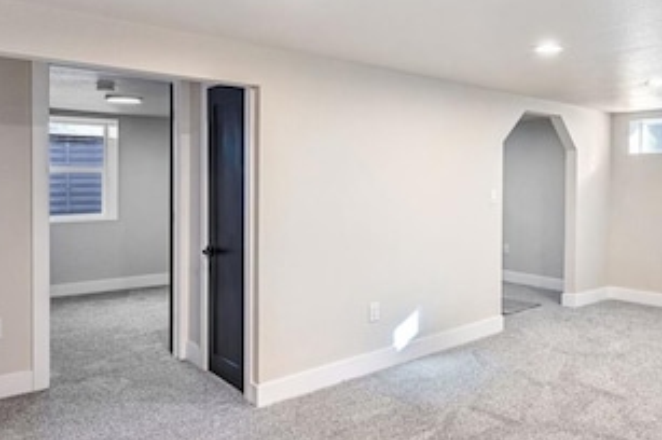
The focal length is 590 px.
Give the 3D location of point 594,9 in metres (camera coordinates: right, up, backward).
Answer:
(1.25, 1.00, -2.55)

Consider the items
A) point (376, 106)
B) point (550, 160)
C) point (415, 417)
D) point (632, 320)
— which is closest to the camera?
point (415, 417)

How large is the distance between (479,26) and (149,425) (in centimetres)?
291

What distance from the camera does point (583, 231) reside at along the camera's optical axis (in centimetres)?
618

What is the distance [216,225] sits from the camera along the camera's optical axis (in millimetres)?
4522

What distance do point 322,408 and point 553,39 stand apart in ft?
8.63

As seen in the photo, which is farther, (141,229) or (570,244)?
(141,229)

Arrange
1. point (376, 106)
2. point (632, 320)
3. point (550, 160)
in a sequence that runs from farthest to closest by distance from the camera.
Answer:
point (550, 160) > point (632, 320) > point (376, 106)

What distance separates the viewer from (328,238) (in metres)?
4.18

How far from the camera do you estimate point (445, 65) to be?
4107 millimetres

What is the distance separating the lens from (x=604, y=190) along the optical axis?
6443 mm

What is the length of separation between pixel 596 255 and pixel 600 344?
192 centimetres

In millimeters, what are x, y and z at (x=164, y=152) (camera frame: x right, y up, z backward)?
(-2055, 905, -8227)

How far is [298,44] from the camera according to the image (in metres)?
3.70

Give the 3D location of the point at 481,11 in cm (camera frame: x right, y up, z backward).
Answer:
(74, 102, -274)

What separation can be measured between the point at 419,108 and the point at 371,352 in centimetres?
191

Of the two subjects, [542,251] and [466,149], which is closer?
[466,149]

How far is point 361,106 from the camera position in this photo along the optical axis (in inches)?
168

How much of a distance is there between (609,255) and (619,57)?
3671mm

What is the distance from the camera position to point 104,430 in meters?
3.66

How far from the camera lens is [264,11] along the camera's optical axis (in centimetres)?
301

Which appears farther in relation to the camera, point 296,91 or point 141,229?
point 141,229

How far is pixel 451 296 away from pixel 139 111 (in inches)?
187
